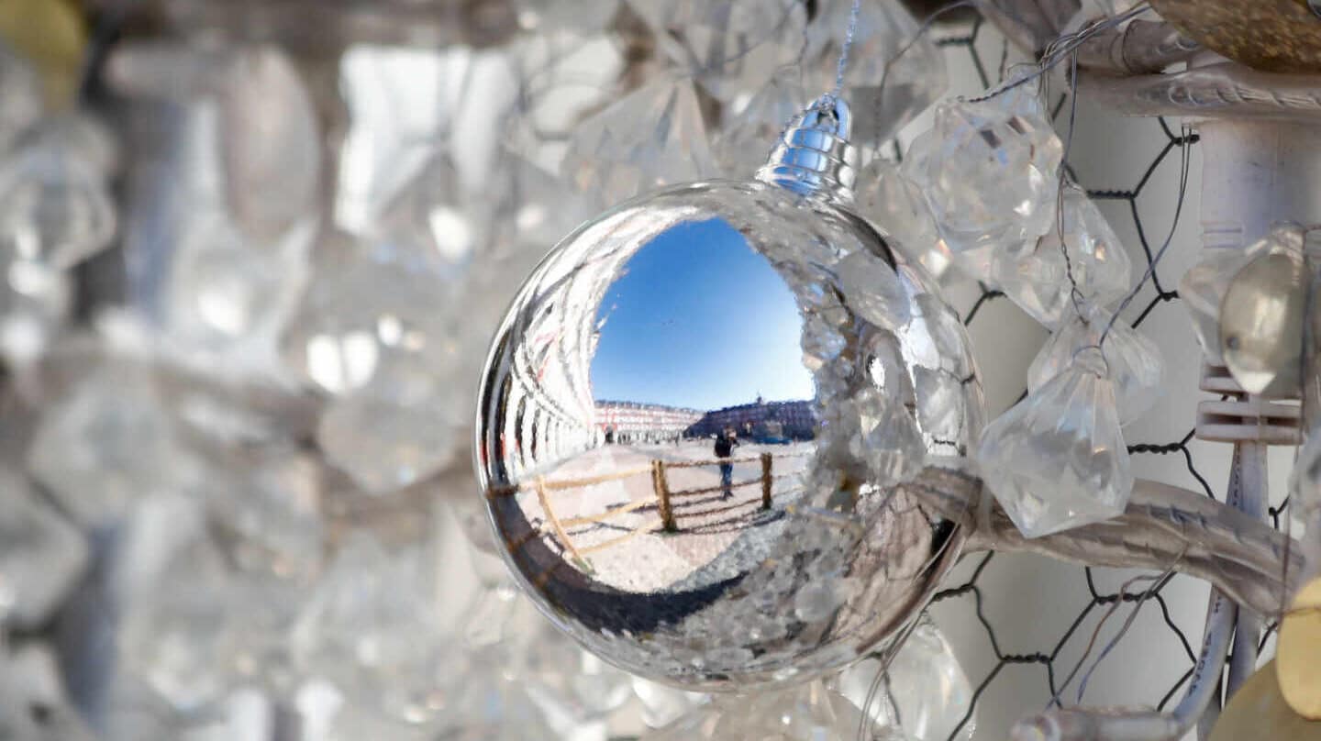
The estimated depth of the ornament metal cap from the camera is 354 mm.
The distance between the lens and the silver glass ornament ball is 307 mm.
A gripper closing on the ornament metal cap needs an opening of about 14 mm.
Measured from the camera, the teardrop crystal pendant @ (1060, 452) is 318 mm away.
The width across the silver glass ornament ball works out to 76 mm.
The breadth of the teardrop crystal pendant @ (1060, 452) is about 24 mm.
